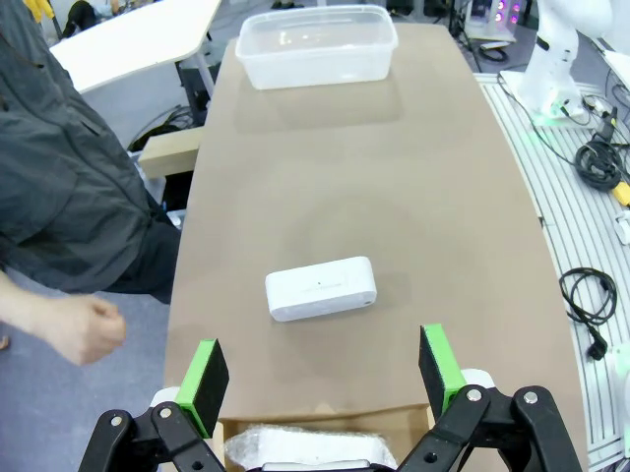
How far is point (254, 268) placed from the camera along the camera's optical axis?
1.721ft

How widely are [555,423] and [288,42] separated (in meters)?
0.902

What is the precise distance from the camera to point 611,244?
2.043ft

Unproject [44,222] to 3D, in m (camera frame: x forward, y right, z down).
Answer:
(0.455, -0.439, -0.031)

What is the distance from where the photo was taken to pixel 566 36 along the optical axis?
60.7 cm

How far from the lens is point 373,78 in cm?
70.0

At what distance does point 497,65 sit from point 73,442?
3.377 m

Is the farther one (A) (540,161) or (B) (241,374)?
(A) (540,161)

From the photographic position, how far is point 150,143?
165.7 centimetres

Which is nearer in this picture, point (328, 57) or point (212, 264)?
point (212, 264)

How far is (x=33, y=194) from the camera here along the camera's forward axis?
42.1cm

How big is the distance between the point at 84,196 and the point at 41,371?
150.0 cm

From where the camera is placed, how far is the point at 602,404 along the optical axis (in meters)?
0.472

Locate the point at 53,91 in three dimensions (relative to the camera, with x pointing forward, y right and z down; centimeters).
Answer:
(44.0, -44.0, -25.0)

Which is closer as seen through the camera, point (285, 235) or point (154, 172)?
point (285, 235)

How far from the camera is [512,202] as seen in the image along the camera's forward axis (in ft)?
1.779

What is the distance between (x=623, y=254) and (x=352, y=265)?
0.680 metres
